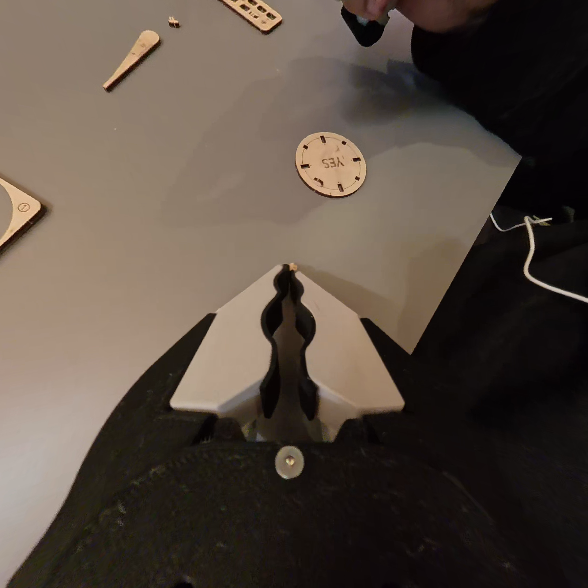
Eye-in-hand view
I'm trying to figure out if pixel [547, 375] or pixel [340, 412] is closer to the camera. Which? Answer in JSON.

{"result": "pixel [340, 412]"}

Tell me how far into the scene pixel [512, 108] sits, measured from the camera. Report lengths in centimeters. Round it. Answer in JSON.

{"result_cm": 20}

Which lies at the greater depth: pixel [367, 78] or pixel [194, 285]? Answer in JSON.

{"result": "pixel [367, 78]"}

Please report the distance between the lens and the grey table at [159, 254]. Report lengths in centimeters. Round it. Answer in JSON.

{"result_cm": 14}

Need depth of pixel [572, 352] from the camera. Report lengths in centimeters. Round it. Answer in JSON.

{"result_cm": 13}

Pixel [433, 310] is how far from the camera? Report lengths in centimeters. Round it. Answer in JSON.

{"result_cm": 17}

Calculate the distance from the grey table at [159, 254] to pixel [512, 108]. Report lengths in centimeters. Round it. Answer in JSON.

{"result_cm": 29}

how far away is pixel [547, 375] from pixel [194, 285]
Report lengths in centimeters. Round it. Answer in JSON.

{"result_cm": 20}

